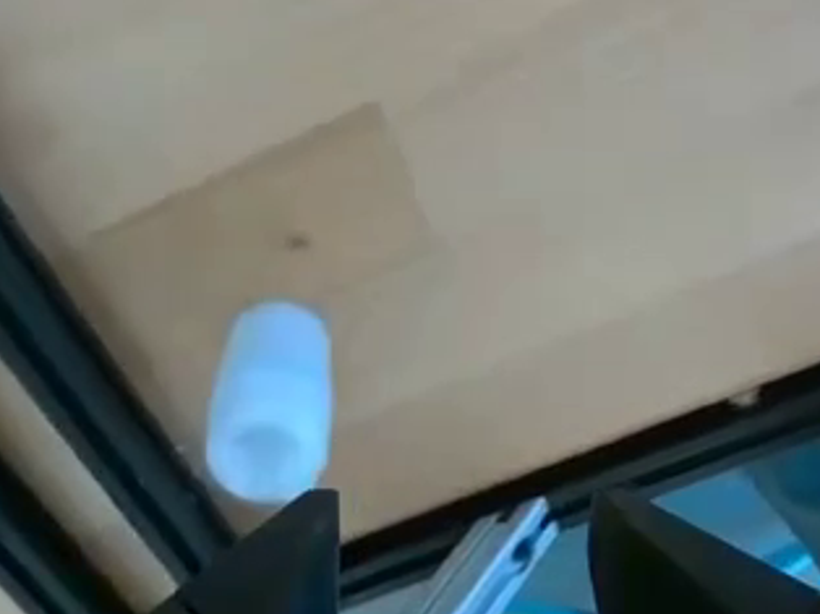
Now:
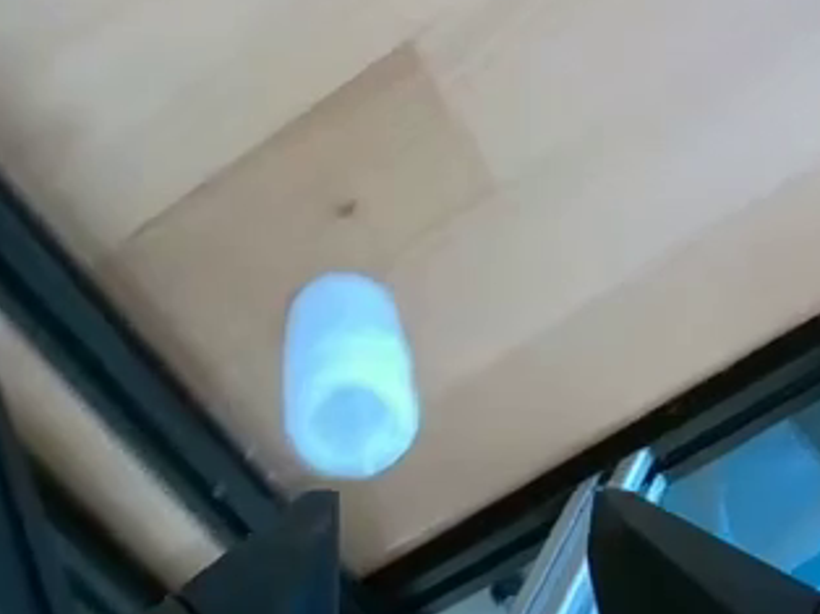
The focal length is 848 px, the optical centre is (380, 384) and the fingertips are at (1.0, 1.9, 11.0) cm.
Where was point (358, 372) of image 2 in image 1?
[273, 412]
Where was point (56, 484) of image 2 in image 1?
out of view
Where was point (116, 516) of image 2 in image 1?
[33, 480]
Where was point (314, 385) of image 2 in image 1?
[236, 414]
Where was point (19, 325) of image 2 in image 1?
out of view
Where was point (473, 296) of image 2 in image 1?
[403, 339]
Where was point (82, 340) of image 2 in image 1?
[26, 326]
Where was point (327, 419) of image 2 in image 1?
[241, 449]
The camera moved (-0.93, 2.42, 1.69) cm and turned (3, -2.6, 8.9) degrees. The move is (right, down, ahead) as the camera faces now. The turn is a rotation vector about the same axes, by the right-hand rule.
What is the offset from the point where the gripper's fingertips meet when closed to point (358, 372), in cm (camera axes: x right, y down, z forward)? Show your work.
Match in image 1: (273, 412)
Lens distortion: small
With the camera's turn undone = (273, 412) rotated by (-3, 2.6, -8.9) degrees = (320, 469)
Disparity in y = 469 − 372 = 97 px
Pixels from centre = 469 − 384 = 85 px
Depth = (focal length × move down − pixels from centre × move ahead) ÷ disparity = (848 × 2.42 − 85 × 1.69) ÷ 97 = (2052.16 − 143.65) ÷ 97 = 1908.51 ÷ 97 = 19.7 cm
Right of the camera = (x − centre x) × depth ÷ focal length = (358 − 380) × 19.7 ÷ 848 = -0.5 cm
Down from the camera = (y − centre y) × depth ÷ focal length = (372 − 384) × 19.7 ÷ 848 = -0.3 cm
From the fingertips = (right, down, depth) − fingertips = (-0.5, -0.3, 19.7) − (1.0, 1.9, 11.0) = (-1.5, -2.2, 8.7) cm
Between the fingers? no
